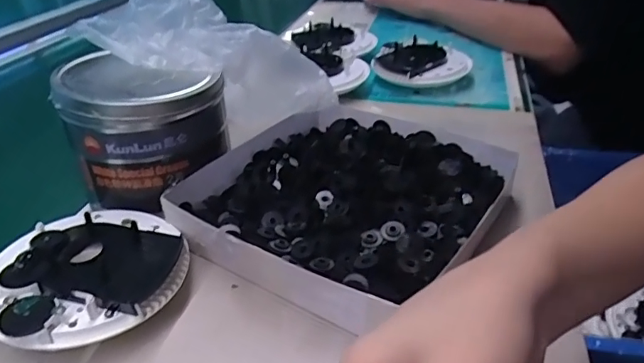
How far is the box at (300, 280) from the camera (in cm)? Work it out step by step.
Endpoints: (161, 204), (517, 155)
Physical size ≈ 28.3 cm
Size in pixels = √((517 − 161)² + (204 − 155)²) = 359 px
Focal length ≈ 490 px
Depth = focal length × physical size / size in pixels = 490 × 28.3 / 359 = 38.6 cm
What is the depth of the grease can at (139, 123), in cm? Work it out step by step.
Endpoints: (49, 98), (224, 99)
Physical size ≈ 14.4 cm
Size in pixels = √((224 − 49)² + (99 − 98)²) = 175 px
Depth = focal length × physical size / size in pixels = 490 × 14.4 / 175 = 40.3 cm
